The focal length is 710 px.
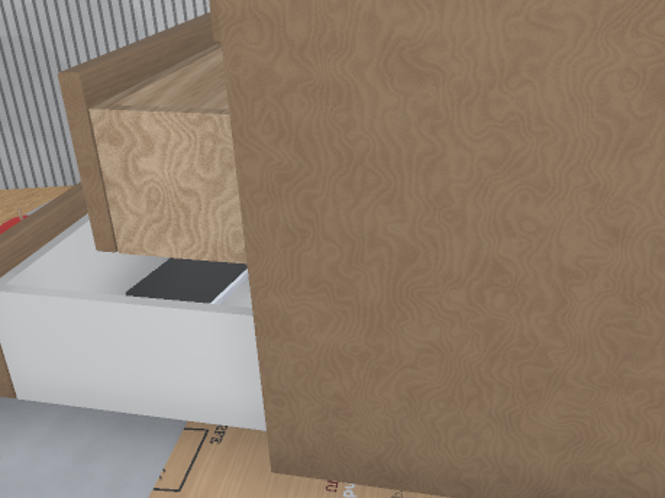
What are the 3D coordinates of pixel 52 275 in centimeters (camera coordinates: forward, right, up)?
(48.4, -18.5, -1.7)

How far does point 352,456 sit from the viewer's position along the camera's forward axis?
1.299ft

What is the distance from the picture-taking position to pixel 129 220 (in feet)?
1.264

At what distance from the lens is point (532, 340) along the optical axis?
1.092ft

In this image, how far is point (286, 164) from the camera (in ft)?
1.061

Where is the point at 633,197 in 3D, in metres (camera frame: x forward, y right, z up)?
(0.289, 0.126, 0.021)

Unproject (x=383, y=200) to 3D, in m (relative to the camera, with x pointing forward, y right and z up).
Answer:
(0.319, 0.023, 0.022)

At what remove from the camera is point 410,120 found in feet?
0.980

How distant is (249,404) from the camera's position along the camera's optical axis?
42.5 centimetres

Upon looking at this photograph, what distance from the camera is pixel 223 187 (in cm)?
36.1

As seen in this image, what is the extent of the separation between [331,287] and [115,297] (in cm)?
14.4

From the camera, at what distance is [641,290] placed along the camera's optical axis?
30.7 centimetres

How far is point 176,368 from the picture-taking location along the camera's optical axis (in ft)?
1.399
